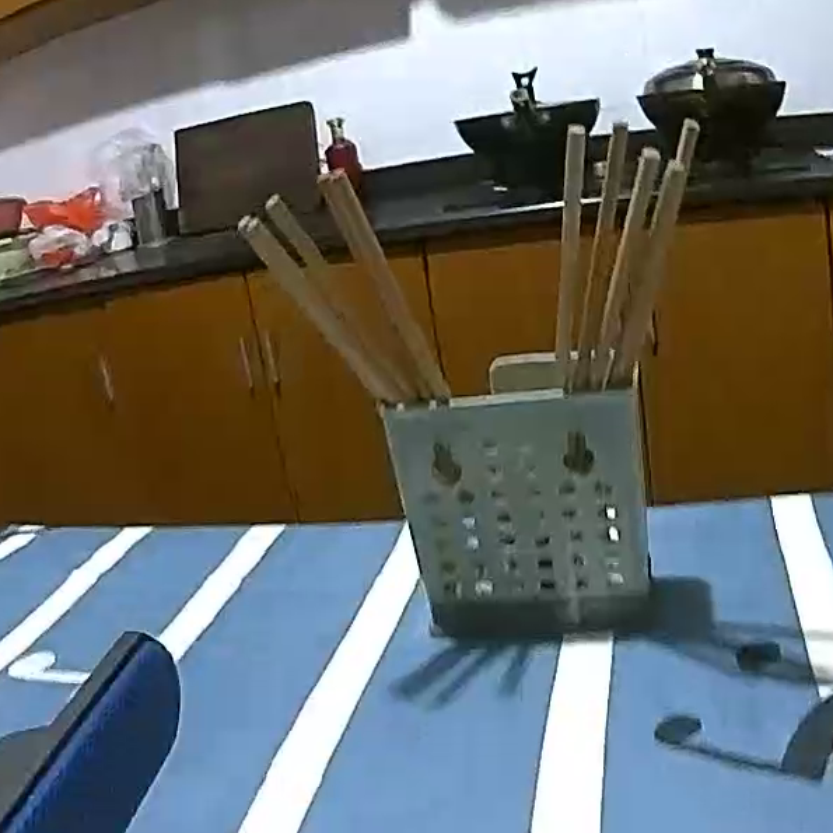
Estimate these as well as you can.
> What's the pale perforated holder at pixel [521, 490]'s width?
127mm
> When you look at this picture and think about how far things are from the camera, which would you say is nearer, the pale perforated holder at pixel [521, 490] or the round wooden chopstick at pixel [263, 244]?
The round wooden chopstick
